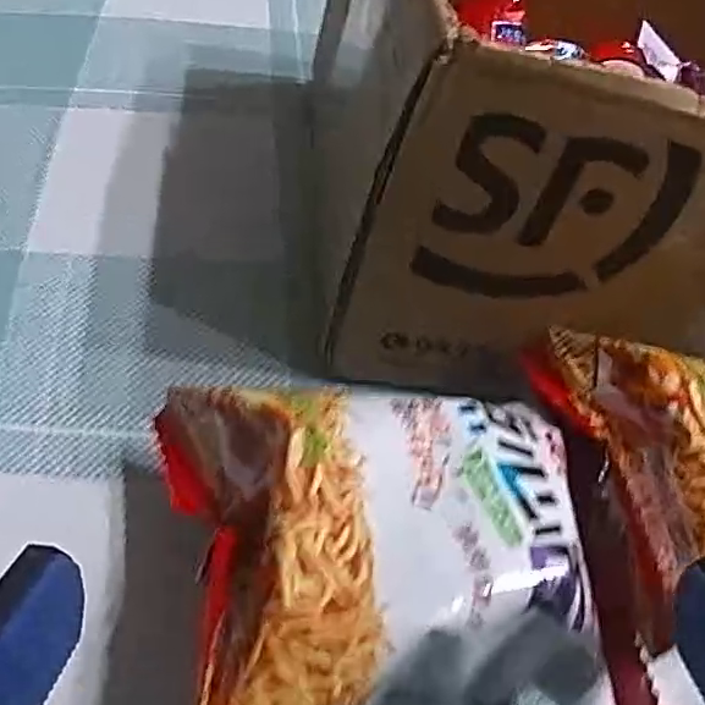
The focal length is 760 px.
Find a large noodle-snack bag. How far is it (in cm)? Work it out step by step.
Position in the image: (395, 556)
Opposite edges: (205, 580), (579, 548)
Size in the image = sqrt((579 - 205)^2 + (580 - 548)^2) = 375 px
Physical size ≈ 8.2 cm
Depth = focal length * physical size / size in the image = 760 * 8.2 / 375 = 16.6 cm
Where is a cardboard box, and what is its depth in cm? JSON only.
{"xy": [496, 197], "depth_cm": 18.5}
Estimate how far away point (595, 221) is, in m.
0.192
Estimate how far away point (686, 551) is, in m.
0.171
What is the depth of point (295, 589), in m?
0.144
